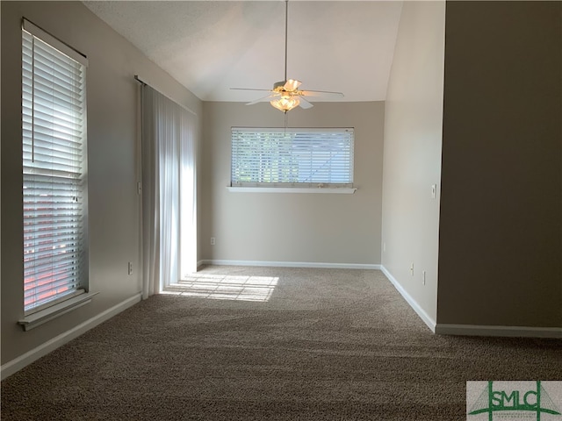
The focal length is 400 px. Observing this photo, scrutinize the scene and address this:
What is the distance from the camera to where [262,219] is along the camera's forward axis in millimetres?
6285

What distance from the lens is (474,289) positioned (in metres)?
3.22

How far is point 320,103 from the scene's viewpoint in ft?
20.3

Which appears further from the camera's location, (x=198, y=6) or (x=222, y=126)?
(x=222, y=126)

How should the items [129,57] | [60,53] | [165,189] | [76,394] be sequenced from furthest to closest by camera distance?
[165,189] > [129,57] > [60,53] > [76,394]

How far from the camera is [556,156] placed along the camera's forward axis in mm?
3127

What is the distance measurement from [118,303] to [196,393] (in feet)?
6.10

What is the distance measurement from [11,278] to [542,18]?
4.13 metres

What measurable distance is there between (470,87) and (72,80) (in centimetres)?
305

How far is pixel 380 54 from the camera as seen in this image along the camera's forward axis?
550 cm

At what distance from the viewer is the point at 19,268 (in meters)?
2.48

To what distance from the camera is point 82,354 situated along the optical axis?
108 inches

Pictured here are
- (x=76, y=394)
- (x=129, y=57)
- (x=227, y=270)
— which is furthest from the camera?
(x=227, y=270)

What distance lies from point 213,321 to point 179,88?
3157 millimetres

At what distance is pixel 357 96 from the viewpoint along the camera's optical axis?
608 cm

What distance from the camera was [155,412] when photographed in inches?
79.7

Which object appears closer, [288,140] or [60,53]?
[60,53]

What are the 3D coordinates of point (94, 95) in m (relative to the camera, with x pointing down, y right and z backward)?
(-0.94, -1.52, -3.30)

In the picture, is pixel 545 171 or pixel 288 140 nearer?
pixel 545 171

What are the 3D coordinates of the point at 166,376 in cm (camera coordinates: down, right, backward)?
(99, -68, -241)

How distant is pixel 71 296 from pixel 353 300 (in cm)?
269

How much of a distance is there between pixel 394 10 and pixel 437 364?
13.4 ft

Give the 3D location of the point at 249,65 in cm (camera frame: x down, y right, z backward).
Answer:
(-206, -44, -573)
